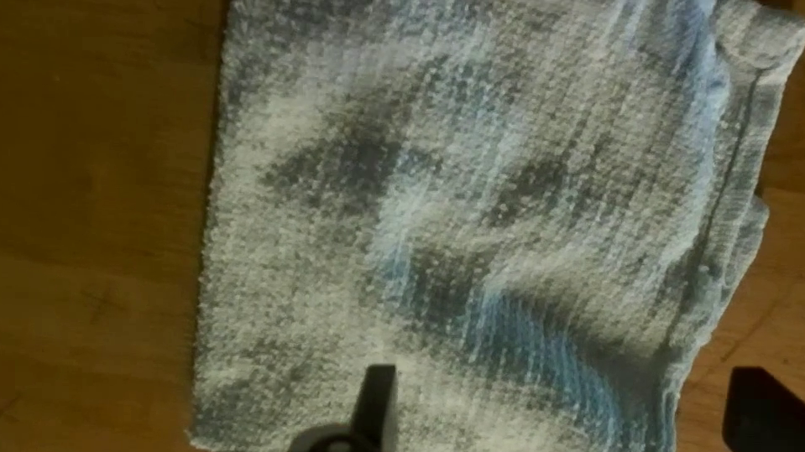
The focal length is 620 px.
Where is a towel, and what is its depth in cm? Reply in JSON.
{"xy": [488, 213], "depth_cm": 20.2}
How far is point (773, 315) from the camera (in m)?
0.238
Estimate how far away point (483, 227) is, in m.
0.204
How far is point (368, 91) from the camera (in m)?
0.190
